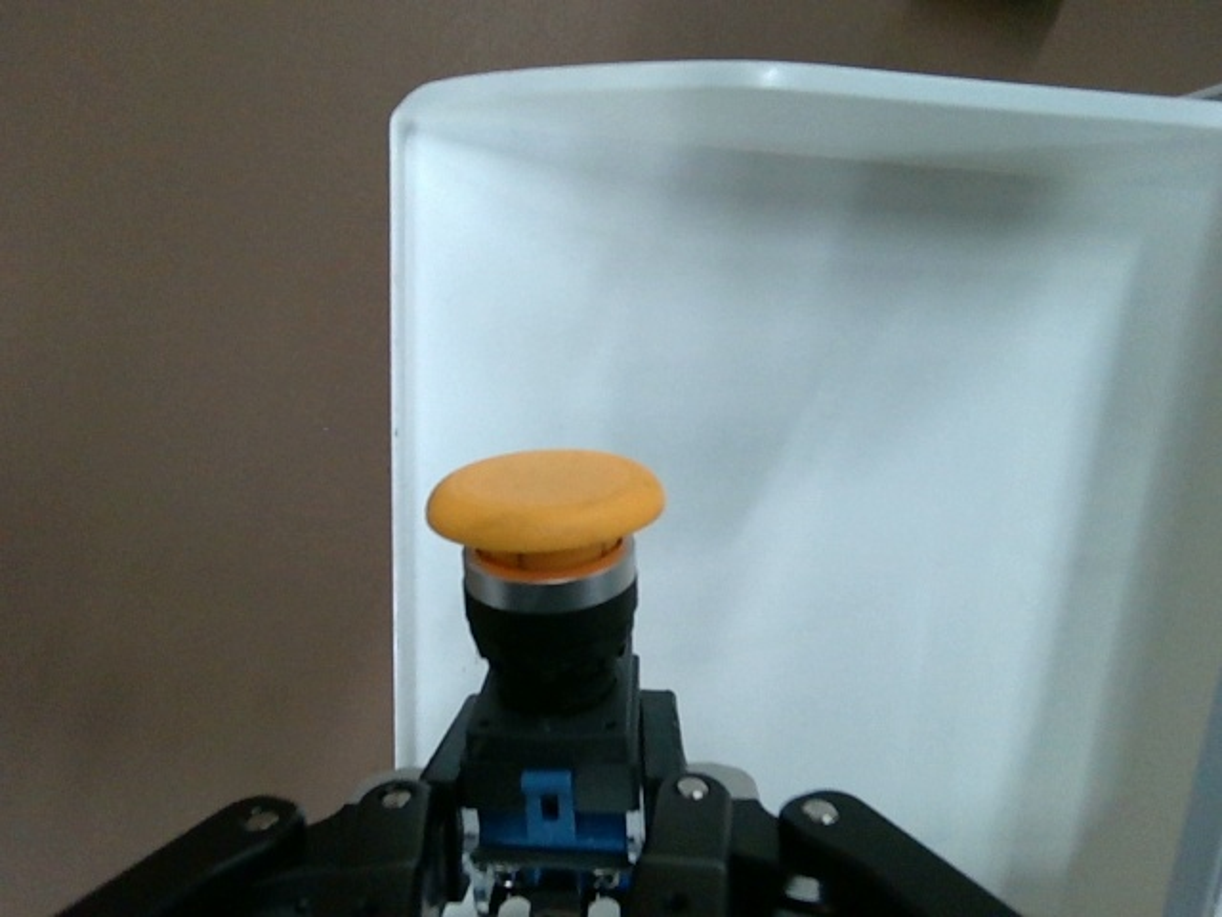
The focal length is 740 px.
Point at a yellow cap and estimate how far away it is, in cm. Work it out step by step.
Location: (545, 507)
Edge pixels: (426, 509), (661, 509)
Apparent size = 661 - 426 = 235 px
Actual size ≈ 3.9 cm
Distance from the camera = focal length * actual size / apparent size = 740 * 3.9 / 235 = 12.3 cm
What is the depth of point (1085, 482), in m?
0.231
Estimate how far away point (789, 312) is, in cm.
21.8
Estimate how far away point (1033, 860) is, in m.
0.255
